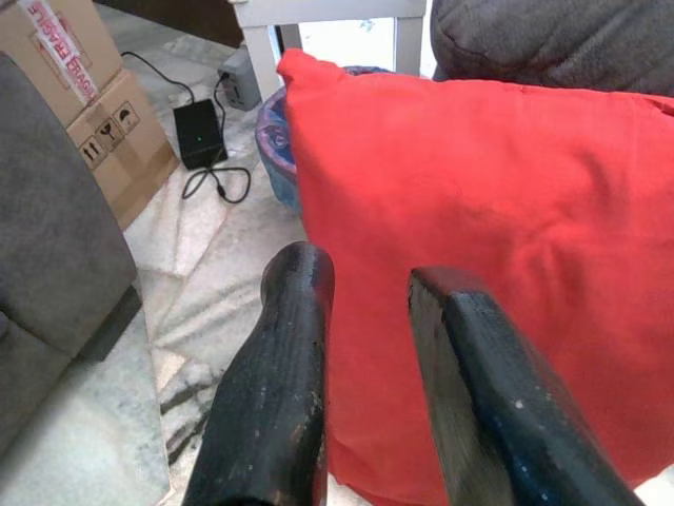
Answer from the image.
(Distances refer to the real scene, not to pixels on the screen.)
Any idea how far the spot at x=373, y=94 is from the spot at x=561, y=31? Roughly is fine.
11 cm
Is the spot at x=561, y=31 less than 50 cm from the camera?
yes
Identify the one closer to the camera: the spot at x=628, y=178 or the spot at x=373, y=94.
the spot at x=628, y=178
